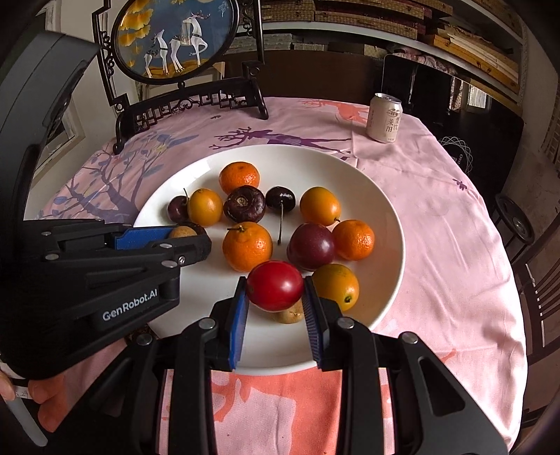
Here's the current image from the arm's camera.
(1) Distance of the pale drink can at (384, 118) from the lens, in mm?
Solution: 321 millimetres.
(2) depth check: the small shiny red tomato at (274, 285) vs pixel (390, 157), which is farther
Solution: Pixel (390, 157).
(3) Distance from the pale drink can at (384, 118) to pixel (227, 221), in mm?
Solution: 331 millimetres.
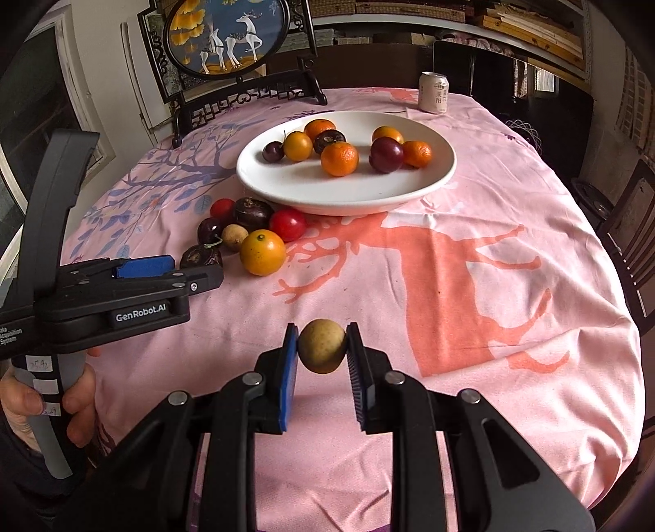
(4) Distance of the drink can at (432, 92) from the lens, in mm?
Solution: 389 millimetres.
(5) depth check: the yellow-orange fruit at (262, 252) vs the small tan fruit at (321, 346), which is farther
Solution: The yellow-orange fruit.
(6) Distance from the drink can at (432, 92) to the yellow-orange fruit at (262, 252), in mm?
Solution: 486 millimetres.
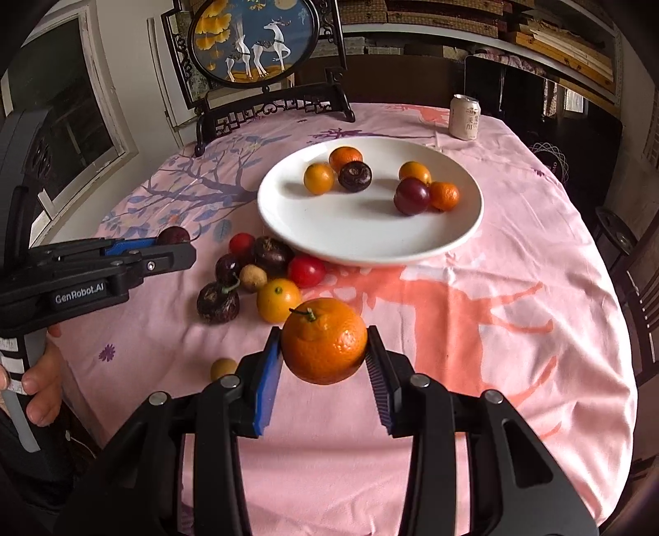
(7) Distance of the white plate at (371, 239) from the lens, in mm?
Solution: 245 millimetres.
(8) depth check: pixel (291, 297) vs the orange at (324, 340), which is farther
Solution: Pixel (291, 297).
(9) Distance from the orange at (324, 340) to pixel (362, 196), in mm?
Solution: 231 millimetres.
